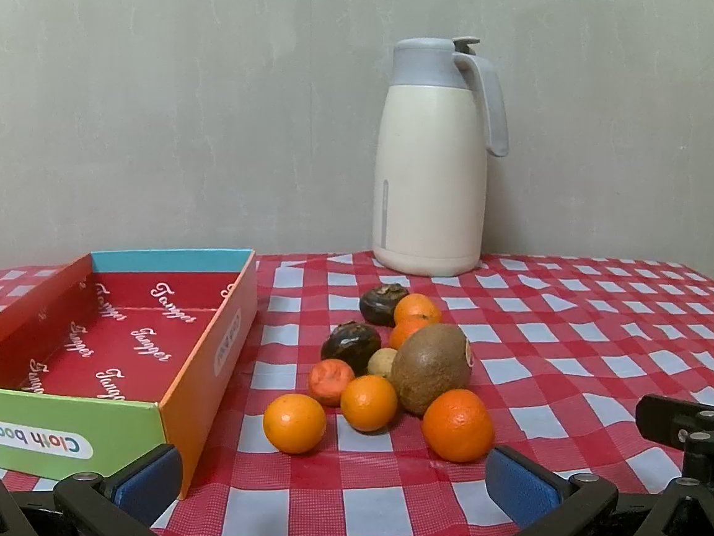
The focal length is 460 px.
**Would it be wrong to call the small orange located at (368,402) the larger one compared with the white thermos jug located at (434,144)?**
yes

**After a quarter turn clockwise of the image, which of the white thermos jug located at (434,144) or the brown kiwi located at (434,363) lies closer to the right edge?**
the white thermos jug

